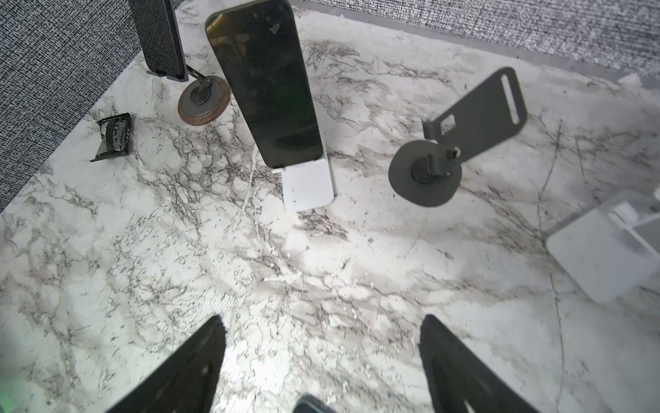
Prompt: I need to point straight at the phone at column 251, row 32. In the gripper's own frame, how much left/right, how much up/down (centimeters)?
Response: left: 5.2 cm, then up: 11.5 cm

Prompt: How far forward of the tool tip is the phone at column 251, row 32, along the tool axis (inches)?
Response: 6.3 in

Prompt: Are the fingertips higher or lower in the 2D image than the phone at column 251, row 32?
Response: lower

